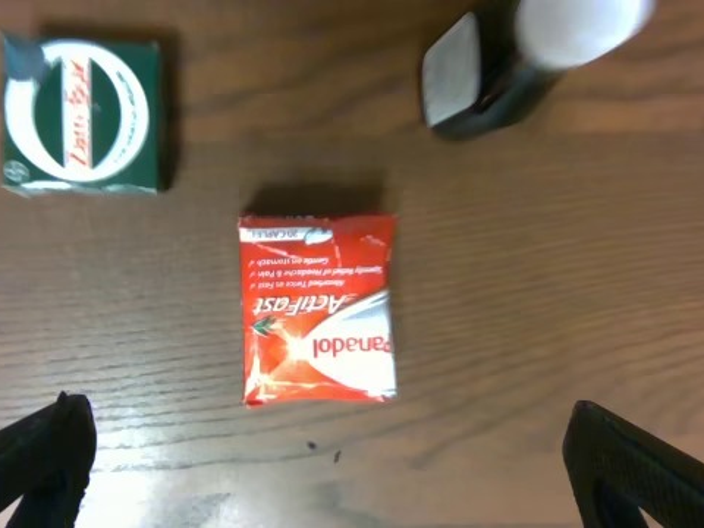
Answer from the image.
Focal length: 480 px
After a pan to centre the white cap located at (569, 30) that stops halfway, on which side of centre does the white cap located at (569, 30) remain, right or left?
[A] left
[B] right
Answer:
B
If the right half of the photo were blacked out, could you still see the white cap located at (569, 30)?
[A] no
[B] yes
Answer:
A
